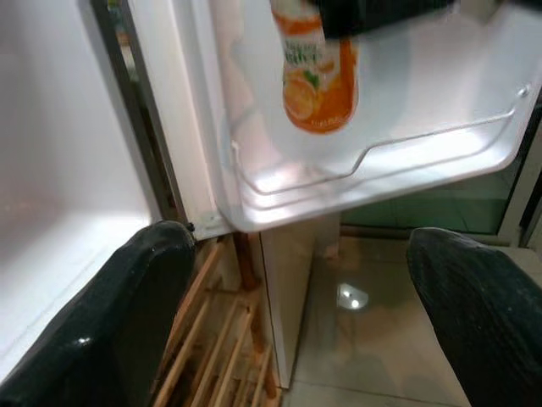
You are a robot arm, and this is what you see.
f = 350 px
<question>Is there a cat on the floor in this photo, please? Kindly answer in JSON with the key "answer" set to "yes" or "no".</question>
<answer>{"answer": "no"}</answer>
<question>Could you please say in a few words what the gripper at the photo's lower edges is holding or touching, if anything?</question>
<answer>Nothing between its fingers</answer>
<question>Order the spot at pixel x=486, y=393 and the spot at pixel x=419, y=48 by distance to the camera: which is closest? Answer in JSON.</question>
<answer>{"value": "spot at pixel x=486, y=393"}</answer>
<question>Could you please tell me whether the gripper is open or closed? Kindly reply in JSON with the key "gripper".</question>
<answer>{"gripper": "open"}</answer>
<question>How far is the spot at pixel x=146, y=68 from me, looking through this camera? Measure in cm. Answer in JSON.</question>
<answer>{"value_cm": 26.3}</answer>
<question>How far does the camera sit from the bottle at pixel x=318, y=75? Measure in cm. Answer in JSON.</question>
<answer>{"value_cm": 24.5}</answer>
